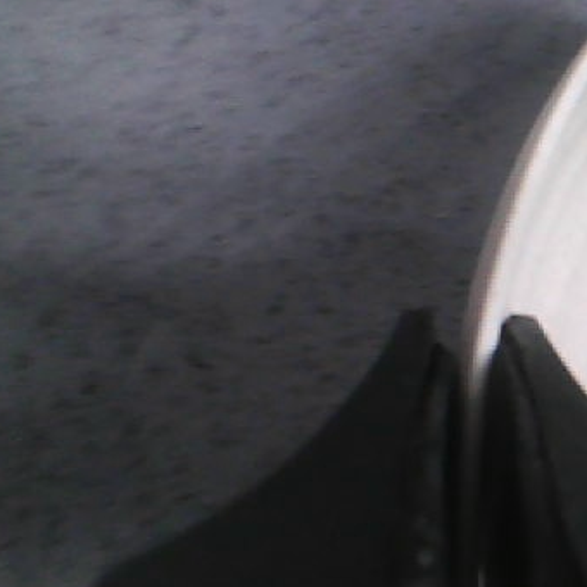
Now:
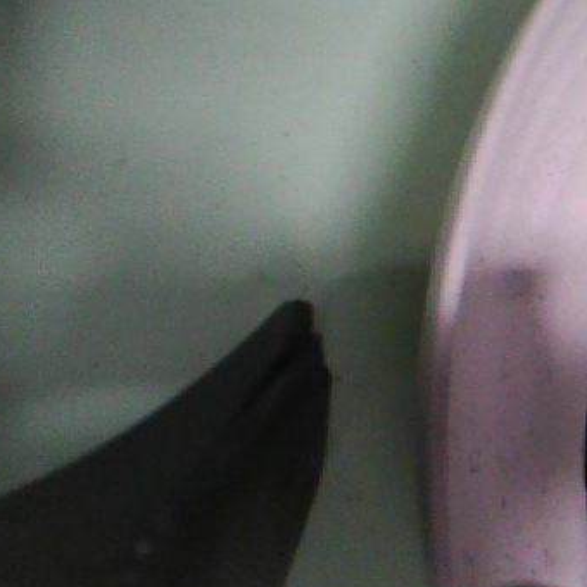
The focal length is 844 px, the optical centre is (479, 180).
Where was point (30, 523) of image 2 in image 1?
on the gripper
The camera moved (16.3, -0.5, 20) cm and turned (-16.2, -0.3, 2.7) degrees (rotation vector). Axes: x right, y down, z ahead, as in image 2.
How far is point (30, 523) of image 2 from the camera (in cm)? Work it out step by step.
Match in image 1: it moves with the camera, so can't triangulate
Depth ≈ 6.7 cm
